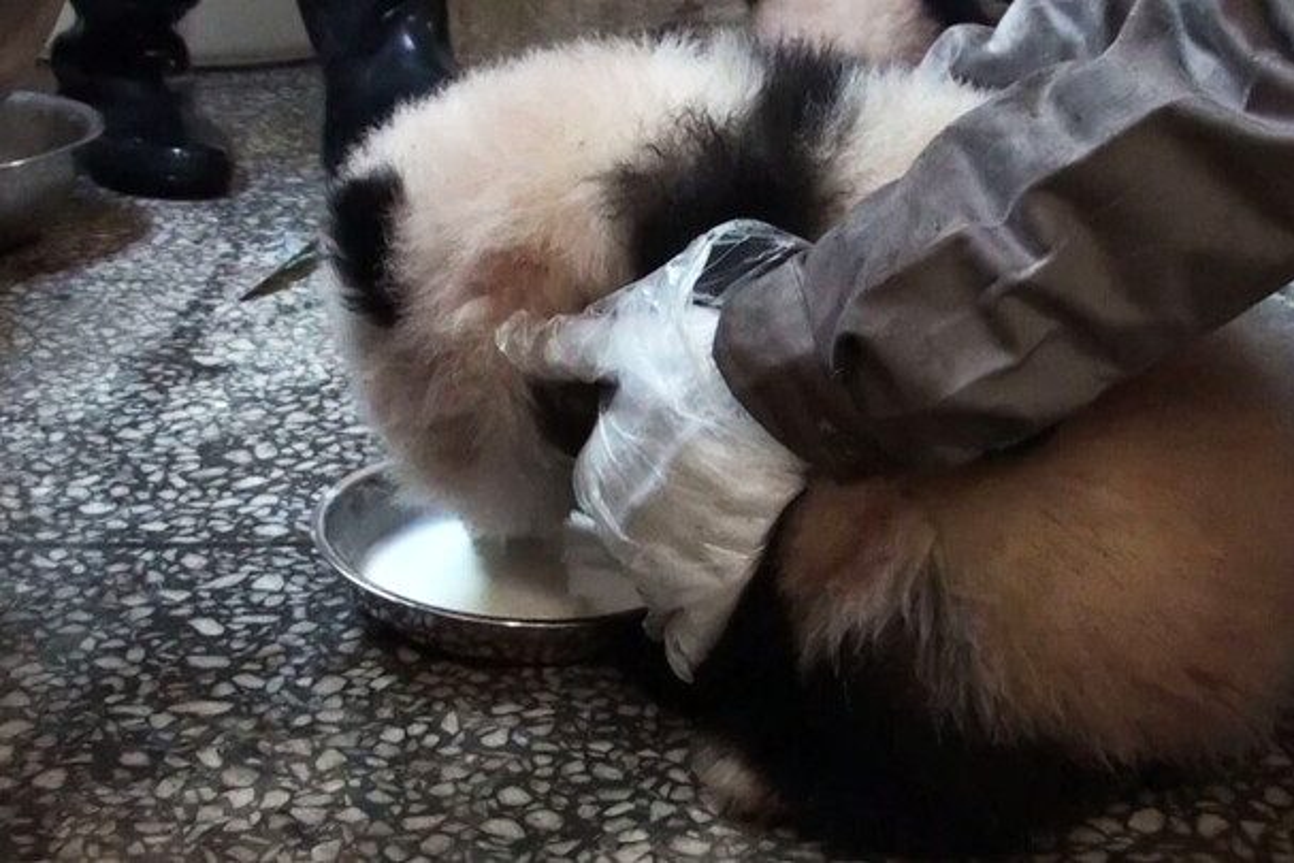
the white plastic glove at 672,435 depth estimate	130 cm
